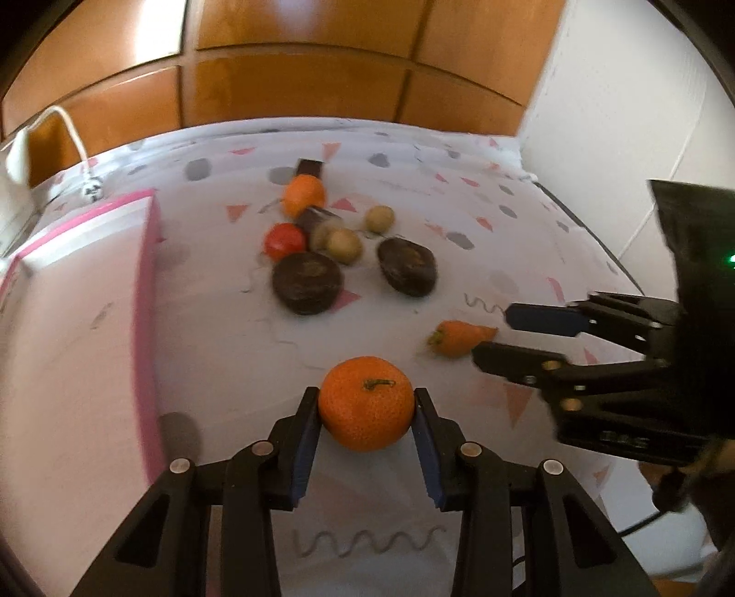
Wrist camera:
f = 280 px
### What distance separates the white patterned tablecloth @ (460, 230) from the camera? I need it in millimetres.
It's roughly 272 millimetres from the lens.

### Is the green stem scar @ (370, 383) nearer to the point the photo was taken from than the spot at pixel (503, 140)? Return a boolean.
true

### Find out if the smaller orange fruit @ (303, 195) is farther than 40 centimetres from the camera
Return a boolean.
false

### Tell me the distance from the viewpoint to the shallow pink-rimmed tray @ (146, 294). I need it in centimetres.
It's 13.1 centimetres away.

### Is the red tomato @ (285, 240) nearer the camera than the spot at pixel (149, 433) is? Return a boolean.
false

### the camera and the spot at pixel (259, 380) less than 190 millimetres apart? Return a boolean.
true

